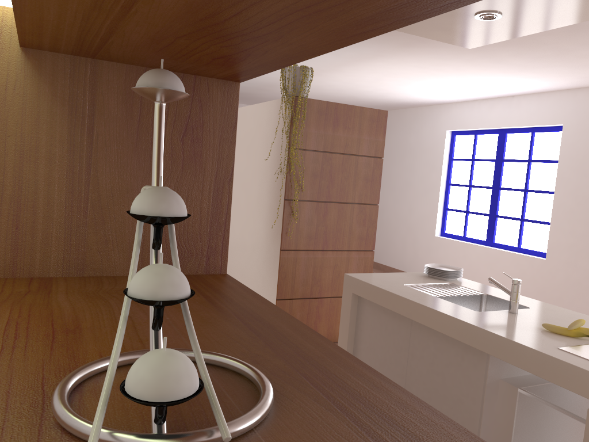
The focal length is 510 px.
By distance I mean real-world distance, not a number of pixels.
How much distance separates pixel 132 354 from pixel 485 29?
3217 millimetres

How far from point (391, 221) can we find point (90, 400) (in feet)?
25.3

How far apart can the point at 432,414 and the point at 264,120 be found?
4.19 meters

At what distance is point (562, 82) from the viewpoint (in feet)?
16.3

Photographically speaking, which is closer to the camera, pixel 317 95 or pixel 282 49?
pixel 282 49

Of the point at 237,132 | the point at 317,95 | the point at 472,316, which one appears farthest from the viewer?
the point at 317,95

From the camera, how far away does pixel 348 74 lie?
5427mm

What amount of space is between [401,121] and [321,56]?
129 inches

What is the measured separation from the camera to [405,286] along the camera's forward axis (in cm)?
302

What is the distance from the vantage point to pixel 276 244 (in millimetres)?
4106

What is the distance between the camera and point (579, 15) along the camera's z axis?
2.69 m

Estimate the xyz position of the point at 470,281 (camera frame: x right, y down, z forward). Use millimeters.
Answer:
(1166, 398, 3374)

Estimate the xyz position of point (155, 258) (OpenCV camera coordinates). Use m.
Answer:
(-0.10, 0.03, 0.35)

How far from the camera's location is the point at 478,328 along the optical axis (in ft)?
7.47

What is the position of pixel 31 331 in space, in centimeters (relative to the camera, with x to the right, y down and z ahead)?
(-22, 9, 42)

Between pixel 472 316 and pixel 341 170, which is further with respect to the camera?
pixel 341 170

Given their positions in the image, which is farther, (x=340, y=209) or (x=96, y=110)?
(x=340, y=209)

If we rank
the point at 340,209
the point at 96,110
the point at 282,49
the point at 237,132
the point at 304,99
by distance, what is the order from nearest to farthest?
the point at 282,49 → the point at 96,110 → the point at 304,99 → the point at 340,209 → the point at 237,132

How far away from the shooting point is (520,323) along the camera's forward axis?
2406 mm

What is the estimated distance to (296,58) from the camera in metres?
0.52

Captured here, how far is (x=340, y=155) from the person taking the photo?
4.16 metres

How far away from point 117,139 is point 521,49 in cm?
403

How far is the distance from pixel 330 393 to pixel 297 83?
3.71 metres
